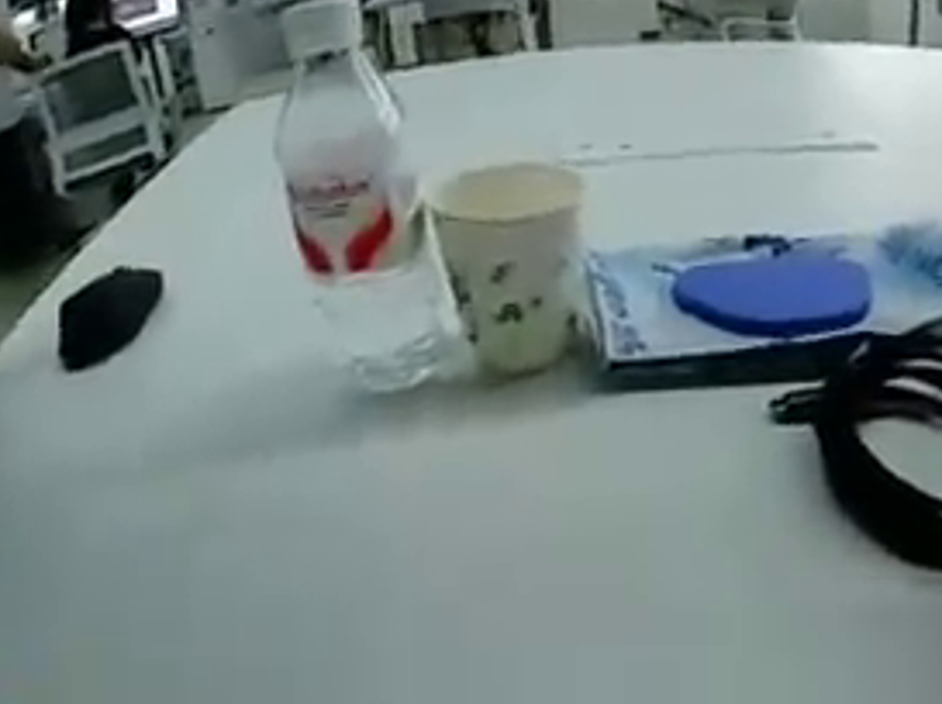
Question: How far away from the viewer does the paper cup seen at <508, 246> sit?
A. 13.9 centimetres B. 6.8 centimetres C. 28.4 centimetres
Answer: C. 28.4 centimetres

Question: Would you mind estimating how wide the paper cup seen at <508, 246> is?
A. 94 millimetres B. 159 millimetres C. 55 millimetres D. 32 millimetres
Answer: C. 55 millimetres

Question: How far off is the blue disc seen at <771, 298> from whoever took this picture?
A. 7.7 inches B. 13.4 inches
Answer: B. 13.4 inches

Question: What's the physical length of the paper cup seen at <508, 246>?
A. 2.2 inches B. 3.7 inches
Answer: B. 3.7 inches

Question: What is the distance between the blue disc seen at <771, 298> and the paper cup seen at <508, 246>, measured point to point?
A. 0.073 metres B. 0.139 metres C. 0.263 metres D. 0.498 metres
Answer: B. 0.139 metres

